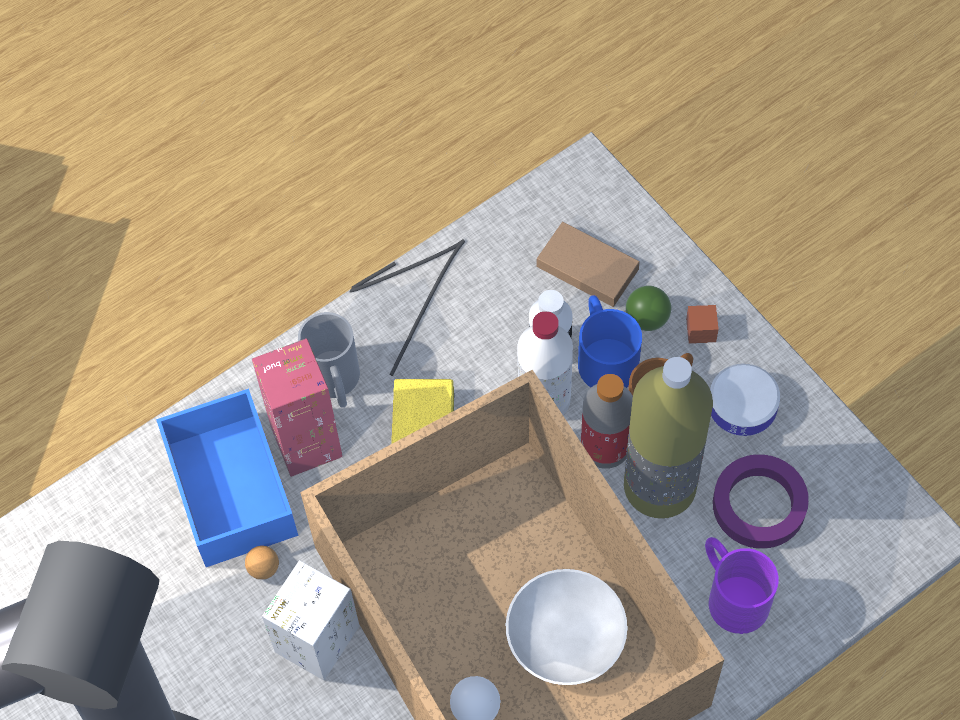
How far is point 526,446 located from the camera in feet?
7.83

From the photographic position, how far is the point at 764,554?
2.22 metres

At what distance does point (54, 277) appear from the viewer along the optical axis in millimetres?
3407

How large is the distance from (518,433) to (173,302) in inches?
47.08

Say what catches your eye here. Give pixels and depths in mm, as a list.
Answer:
- cube (702, 324): 2419 mm
- box (587, 264): 2474 mm

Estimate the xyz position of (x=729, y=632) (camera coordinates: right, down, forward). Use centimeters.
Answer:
(28.9, 31.6, 227.6)

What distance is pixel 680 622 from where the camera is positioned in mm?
2131

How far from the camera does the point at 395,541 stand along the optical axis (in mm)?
2333

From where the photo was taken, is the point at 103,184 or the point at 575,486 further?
the point at 103,184

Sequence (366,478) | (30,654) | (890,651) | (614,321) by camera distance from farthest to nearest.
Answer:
(890,651) → (614,321) → (366,478) → (30,654)

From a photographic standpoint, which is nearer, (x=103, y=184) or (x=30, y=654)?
(x=30, y=654)

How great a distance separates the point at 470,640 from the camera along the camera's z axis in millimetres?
2276

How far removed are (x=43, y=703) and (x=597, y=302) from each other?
808 millimetres

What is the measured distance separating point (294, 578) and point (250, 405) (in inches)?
10.13

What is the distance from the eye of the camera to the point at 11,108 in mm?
3568

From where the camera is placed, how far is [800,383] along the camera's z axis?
2.42m

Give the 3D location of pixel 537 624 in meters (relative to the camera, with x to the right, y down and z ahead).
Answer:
(0.067, 0.307, 2.279)

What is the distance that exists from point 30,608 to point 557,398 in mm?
859
